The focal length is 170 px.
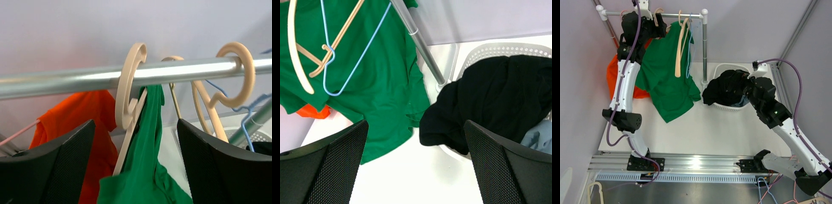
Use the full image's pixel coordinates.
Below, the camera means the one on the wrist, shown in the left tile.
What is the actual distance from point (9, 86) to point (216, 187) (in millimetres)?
142

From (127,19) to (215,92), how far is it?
1.421 feet

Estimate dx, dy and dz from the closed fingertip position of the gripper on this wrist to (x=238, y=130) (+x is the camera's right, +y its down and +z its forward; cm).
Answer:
(19.3, 3.5, 16.3)

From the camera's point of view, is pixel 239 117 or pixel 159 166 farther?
pixel 239 117

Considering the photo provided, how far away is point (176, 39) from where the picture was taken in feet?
1.290

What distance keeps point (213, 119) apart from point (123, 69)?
139 mm

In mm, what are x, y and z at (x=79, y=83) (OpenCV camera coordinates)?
(-44, -15, 126)

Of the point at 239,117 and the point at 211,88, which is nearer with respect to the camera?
the point at 211,88

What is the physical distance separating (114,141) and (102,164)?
5.56 inches

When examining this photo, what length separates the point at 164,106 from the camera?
1.985 ft

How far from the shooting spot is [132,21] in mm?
337

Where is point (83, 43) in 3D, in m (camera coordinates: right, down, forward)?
(-0.114, -0.126, 0.349)

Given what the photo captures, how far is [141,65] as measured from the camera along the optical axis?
0.443 feet

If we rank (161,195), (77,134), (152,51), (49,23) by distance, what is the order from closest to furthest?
(77,134) < (49,23) < (152,51) < (161,195)

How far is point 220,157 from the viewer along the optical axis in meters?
0.073

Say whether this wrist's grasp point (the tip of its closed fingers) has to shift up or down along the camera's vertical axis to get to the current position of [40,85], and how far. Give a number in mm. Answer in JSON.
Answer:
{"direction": "up", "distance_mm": 31}

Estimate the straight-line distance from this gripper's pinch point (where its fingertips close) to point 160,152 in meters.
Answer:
0.520

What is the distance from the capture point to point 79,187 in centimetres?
11.2

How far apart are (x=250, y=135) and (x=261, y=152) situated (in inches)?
11.33

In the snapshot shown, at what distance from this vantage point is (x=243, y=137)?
30.7cm

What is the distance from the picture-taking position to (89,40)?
0.348 m

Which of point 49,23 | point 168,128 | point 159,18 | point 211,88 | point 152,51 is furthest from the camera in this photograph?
point 168,128

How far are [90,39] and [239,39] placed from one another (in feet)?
1.256

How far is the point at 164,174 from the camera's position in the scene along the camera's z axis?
1.814 feet

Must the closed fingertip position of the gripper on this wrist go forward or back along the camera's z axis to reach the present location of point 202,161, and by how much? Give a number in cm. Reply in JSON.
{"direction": "back", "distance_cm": 5.8}

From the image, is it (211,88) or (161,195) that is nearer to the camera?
(161,195)

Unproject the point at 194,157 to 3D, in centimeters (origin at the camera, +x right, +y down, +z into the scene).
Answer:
(3.6, 3.4, 10.6)
